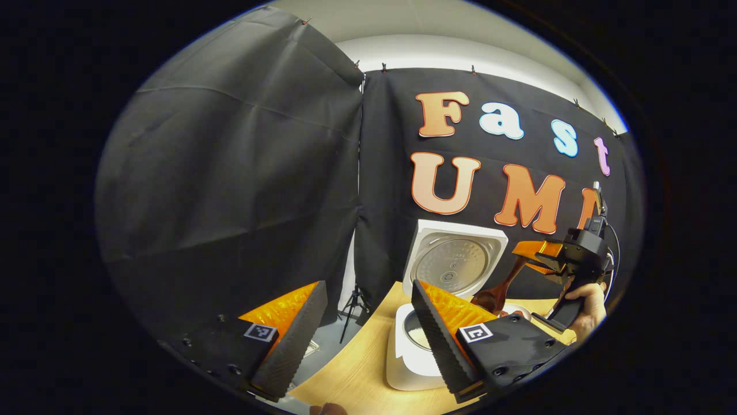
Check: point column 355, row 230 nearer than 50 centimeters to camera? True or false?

false

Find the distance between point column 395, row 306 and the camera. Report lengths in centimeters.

It's roughly 62.2 centimeters from the lens.

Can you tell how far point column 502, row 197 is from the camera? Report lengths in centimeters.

About 64.3 centimeters from the camera.

